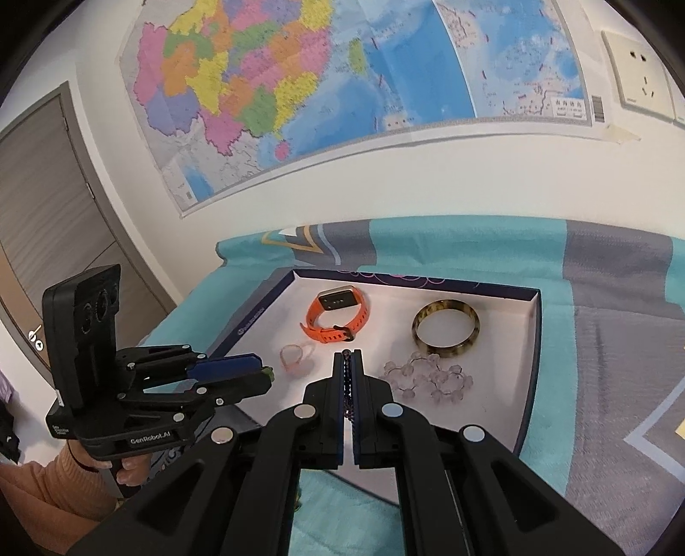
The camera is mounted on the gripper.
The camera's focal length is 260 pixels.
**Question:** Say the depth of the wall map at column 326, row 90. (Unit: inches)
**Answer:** roughly 9.9 in

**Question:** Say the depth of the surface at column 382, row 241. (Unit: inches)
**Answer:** roughly 13.5 in

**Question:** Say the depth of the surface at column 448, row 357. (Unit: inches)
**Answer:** roughly 7.8 in

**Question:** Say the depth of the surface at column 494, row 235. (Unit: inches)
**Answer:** roughly 10.1 in

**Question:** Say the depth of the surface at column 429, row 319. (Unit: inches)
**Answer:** roughly 9.3 in

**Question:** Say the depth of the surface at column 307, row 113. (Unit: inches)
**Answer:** roughly 11.2 in

